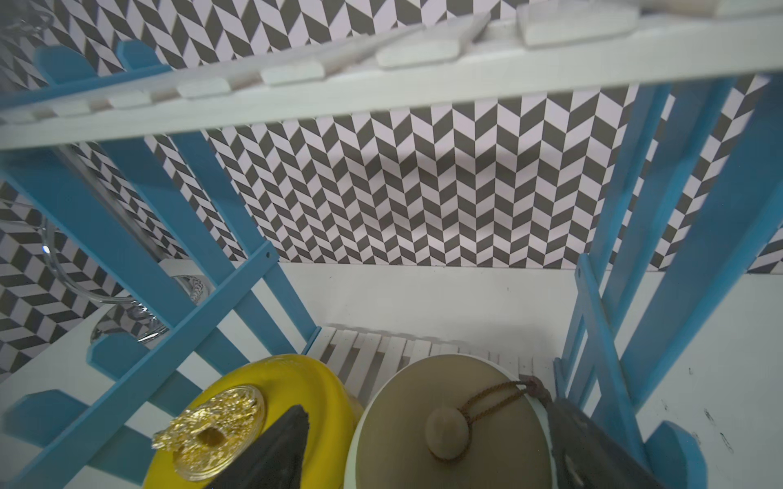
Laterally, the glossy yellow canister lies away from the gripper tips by 0.088 metres left.
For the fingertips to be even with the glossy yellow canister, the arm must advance 0.073 metres.
